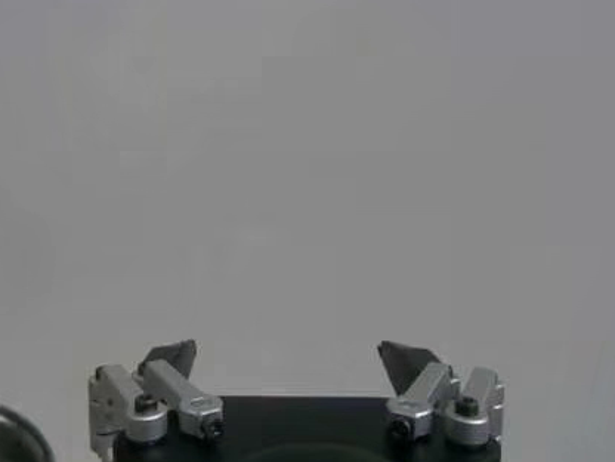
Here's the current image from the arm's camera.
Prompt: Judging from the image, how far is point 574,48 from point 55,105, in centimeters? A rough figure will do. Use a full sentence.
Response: Between point 574,48 and point 55,105, the distance is 61 centimeters.

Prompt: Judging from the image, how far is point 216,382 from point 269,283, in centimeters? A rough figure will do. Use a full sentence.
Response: Between point 216,382 and point 269,283, the distance is 13 centimeters.

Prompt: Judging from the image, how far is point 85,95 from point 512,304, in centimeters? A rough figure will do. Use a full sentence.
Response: Between point 85,95 and point 512,304, the distance is 57 centimeters.

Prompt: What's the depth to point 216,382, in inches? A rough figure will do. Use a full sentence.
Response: Point 216,382 is at a depth of 21 inches.

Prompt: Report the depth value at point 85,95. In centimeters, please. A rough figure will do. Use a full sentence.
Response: In this image, the depth of point 85,95 is roughly 63 centimeters.

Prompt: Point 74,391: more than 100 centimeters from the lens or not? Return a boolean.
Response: false

